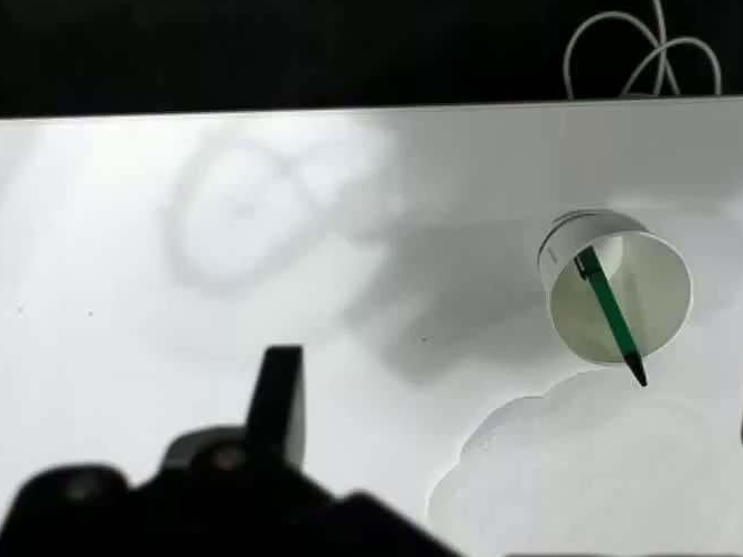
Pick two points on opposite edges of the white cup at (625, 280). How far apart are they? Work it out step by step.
Physical span ≈ 8.8 cm
Edge pixels: (547, 299), (688, 266)
Span in pixels = √((688 − 547)² + (299 − 266)²) = 145 px
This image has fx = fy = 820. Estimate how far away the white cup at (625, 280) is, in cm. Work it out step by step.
Depth = focal length × physical span ÷ span in pixels = 820 × 8.8 ÷ 145 = 49.8 cm
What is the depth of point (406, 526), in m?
0.094
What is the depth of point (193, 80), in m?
1.361
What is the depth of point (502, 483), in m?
0.664
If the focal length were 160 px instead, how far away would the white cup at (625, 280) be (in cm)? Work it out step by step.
Depth = focal length × physical span ÷ span in pixels = 160 × 8.8 ÷ 145 = 9.7 cm
